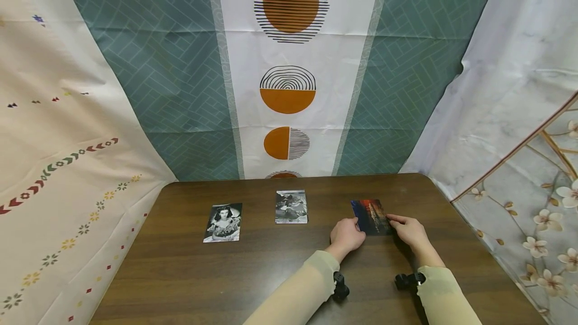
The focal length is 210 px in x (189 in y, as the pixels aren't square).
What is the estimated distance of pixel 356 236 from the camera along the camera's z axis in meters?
0.541

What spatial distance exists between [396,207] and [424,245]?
0.202 m

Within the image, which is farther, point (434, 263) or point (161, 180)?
point (161, 180)

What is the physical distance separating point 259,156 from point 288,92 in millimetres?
263

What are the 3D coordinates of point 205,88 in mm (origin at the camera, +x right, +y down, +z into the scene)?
(-221, -210, 542)

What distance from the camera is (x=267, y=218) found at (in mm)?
665

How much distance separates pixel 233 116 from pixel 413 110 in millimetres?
534

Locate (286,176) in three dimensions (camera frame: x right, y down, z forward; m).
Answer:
(-0.020, 0.059, 0.816)

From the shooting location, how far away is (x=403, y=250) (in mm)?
591

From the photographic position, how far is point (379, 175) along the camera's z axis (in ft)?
2.741

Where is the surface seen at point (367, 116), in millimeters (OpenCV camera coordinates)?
(232, -159, 651)

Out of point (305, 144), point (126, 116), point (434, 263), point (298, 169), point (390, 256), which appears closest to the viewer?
point (434, 263)

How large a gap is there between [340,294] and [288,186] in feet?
1.326

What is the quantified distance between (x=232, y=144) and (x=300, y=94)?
28.3 centimetres

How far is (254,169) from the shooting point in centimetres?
77.1

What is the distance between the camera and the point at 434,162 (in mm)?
771

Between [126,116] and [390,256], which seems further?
[390,256]

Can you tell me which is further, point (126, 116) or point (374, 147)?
point (374, 147)

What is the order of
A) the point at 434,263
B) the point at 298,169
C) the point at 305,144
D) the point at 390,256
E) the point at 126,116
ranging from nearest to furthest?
the point at 434,263, the point at 126,116, the point at 390,256, the point at 305,144, the point at 298,169

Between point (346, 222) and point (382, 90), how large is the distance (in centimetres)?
42.2

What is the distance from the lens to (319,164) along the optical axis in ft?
2.542

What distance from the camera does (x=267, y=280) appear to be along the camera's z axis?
0.530 m

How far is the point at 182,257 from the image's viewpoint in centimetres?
57.6
